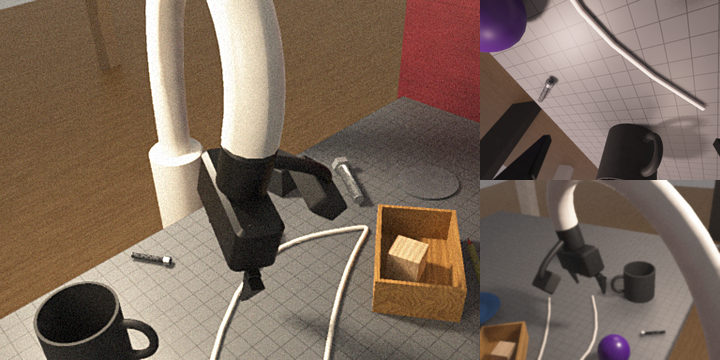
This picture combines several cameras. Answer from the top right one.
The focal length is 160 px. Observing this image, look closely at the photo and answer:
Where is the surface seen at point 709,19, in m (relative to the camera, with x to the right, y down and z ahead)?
(0.088, -0.057, 0.125)

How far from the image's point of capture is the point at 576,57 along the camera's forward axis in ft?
0.62

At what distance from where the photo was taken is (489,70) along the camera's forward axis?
1.64 meters

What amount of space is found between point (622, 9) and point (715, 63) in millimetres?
101

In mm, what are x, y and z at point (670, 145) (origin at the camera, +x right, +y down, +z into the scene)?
(117, 92, 260)

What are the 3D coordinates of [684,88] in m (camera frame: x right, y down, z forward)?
(0.095, -0.002, 0.175)

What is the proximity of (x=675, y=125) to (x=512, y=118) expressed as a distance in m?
1.79

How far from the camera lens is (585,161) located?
2.64 metres

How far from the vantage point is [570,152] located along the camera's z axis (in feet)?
8.36

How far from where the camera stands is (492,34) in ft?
0.41

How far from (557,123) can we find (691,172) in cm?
27.5

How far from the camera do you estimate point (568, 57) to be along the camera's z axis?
193 millimetres

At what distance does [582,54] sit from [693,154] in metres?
0.24

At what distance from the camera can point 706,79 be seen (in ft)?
0.53

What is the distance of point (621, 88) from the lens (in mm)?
203

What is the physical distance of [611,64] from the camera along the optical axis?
18.2cm

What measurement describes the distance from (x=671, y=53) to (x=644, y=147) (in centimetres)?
13.5
